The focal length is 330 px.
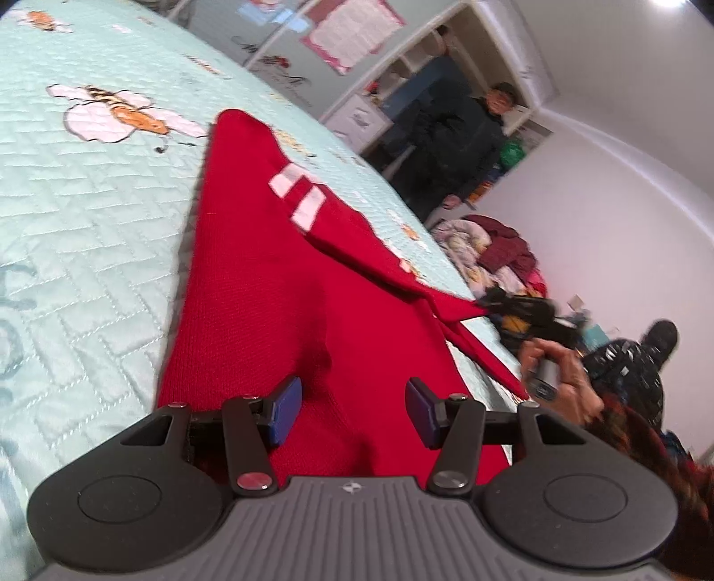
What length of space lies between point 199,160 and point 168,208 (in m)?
0.107

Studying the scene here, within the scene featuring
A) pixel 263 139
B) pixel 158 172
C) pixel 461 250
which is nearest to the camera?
pixel 158 172

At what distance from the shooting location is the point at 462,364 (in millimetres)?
468

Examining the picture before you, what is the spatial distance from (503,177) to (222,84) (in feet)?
8.558

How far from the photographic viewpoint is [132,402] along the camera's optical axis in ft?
0.319

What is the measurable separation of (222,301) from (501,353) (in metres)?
0.800

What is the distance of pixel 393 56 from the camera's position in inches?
74.84

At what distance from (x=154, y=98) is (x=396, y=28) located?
2303mm

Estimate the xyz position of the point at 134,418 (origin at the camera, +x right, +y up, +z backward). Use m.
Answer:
(-0.077, -0.041, -0.094)

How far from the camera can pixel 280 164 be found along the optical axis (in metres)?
0.359

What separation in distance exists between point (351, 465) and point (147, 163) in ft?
0.804

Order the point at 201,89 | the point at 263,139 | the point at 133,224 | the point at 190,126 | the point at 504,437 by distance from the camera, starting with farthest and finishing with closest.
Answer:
the point at 201,89 → the point at 263,139 → the point at 190,126 → the point at 133,224 → the point at 504,437

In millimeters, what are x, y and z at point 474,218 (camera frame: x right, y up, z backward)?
(754, 517, -1899)

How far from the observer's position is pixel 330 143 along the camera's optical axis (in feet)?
3.571

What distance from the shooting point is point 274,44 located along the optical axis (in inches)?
64.73

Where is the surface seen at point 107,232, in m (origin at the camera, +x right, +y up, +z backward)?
(-0.126, 0.037, -0.135)

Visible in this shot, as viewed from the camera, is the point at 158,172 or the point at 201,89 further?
the point at 201,89

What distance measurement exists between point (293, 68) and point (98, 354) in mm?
2361

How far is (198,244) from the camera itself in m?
0.169

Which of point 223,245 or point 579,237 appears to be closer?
point 223,245

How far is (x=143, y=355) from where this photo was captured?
0.114 m

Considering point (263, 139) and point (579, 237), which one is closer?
point (263, 139)

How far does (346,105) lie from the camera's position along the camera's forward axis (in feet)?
6.903
